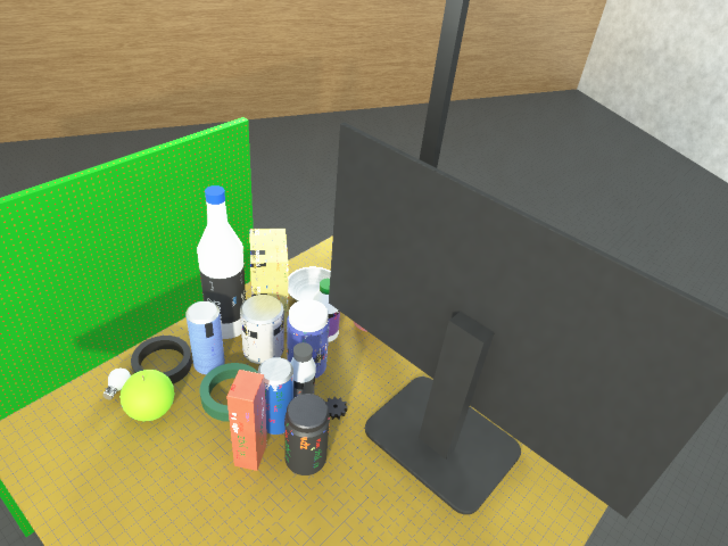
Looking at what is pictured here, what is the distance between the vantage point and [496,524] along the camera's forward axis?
832 mm

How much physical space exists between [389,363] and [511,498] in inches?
12.29

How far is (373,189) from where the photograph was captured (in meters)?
0.78

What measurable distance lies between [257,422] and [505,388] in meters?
0.35

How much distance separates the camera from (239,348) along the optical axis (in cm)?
104.6

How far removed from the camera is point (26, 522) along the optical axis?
156.1cm

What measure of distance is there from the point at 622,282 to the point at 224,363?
2.269ft

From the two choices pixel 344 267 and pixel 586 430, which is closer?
pixel 586 430

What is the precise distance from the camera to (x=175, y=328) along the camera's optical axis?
3.514 feet

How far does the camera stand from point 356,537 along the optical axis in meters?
0.80

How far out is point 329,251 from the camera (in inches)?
50.79

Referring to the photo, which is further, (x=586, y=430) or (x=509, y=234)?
(x=586, y=430)

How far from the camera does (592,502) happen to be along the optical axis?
0.87m

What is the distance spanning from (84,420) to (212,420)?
0.652 feet

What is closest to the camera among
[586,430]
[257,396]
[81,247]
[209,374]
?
[586,430]

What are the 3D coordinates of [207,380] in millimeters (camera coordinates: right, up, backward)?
(-264, -181, -955)

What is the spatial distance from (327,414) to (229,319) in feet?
1.05

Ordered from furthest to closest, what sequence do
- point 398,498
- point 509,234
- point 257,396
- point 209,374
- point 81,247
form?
point 81,247, point 209,374, point 398,498, point 257,396, point 509,234

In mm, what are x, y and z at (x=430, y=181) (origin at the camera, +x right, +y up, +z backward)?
(82, 113, -701)

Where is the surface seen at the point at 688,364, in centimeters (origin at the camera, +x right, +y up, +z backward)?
(32.9, -9.3, -57.3)

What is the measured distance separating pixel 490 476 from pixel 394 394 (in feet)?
0.70

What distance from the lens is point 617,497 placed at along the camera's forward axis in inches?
28.29
